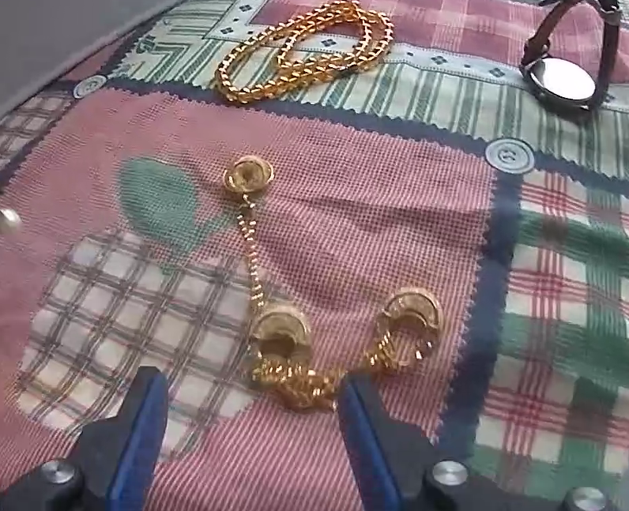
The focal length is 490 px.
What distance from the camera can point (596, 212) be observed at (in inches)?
7.51

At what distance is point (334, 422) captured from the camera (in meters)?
0.154

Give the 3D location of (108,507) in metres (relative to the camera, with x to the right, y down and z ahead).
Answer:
(-0.033, 0.042, 0.067)

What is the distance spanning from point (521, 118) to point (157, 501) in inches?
8.98

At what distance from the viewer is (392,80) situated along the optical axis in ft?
0.798

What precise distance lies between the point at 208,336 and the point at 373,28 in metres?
0.210

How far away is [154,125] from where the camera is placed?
24.0 cm

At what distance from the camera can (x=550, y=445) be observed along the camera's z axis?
141mm

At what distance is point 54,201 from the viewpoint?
217 mm

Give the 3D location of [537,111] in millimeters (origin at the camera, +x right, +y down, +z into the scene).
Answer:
(117, -72, 223)

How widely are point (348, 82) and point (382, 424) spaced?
7.77 inches

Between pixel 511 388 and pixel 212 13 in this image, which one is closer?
pixel 511 388

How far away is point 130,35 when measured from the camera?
299 millimetres

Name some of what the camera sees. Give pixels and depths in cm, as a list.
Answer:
- patchwork quilt (613, 273): 17.1 cm

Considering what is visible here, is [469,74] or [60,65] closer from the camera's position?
[469,74]

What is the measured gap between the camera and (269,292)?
0.596 feet

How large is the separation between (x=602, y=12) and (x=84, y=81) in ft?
0.987

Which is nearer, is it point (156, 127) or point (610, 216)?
point (610, 216)
